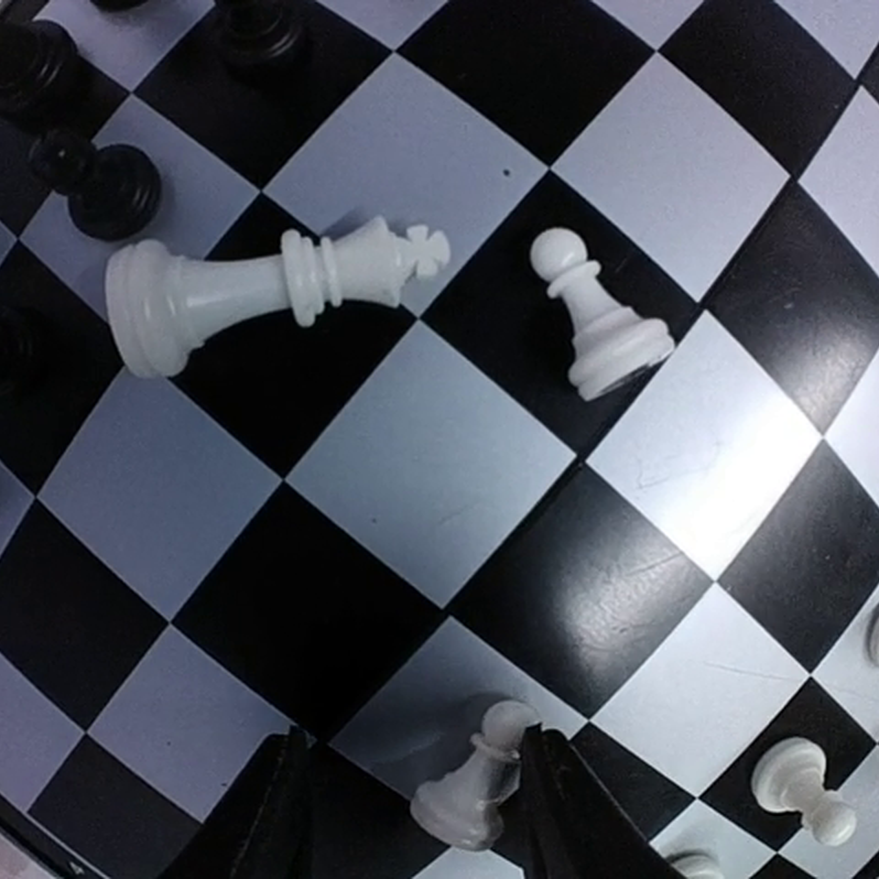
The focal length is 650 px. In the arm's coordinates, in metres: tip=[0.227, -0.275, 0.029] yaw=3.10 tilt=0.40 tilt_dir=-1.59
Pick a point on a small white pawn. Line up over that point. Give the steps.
Small white pawn: pixel (469, 799)
Spot straight below the gripper: (413, 742)
Gap right in the image ≈ 0.009 m
Gap up in the image ≈ -0.007 m
Image right, in the arm's axes = (cos(yaw), sin(yaw)) = (cos(3.10), sin(3.10)) = (-0.999, 0.042)
Image up, in the arm's axes = (-sin(yaw), cos(yaw)) = (-0.042, -0.999)
Move = gap right × image right + gap up × image up = 0.009 × (-0.999, 0.042) + (-0.007) × (-0.042, -0.999) = (-0.009, 0.007) m
Goal = tip + move = (0.227, -0.275) + (-0.009, 0.007) = (0.218, -0.268) m
Length of the move = √((-0.009)² + 0.007²) = 0.011 m
Already lined up (within 0.02 m)? 0.011 < 0.02, so yes
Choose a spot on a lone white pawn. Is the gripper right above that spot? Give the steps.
Lone white pawn: pixel (601, 341)
Spot straight below the gripper: (413, 742)
Gap right in the image ≈ 0.026 m
Gap up in the image ≈ 0.063 m
Image right, in the arm's axes = (cos(yaw), sin(yaw)) = (cos(3.10), sin(3.10)) = (-0.999, 0.042)
Image up, in the arm's axes = (-sin(yaw), cos(yaw)) = (-0.042, -0.999)
Move = gap right × image right + gap up × image up = 0.026 × (-0.999, 0.042) + 0.063 × (-0.042, -0.999) = (-0.029, -0.062) m
Goal = tip + move = (0.227, -0.275) + (-0.029, -0.062) = (0.198, -0.337) m
Length of the move = √((-0.029)² + (-0.062)²) = 0.068 m
Lined up (within 0.02 m)? 0.068 ≥ 0.02, so no
